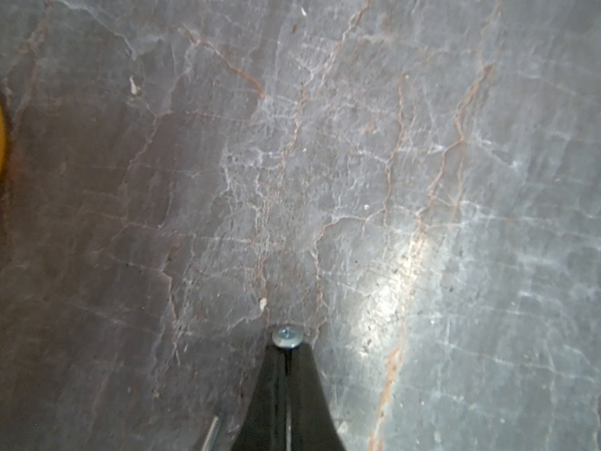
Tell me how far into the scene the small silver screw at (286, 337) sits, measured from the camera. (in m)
Estimated at 0.096 m.
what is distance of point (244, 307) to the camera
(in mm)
About 97 mm.
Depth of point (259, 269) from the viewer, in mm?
About 98 mm.
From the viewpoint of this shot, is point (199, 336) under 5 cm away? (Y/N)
N
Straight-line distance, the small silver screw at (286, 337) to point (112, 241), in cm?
That's roughly 7.5 cm.
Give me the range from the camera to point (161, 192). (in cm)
I'd say 9.4 cm.
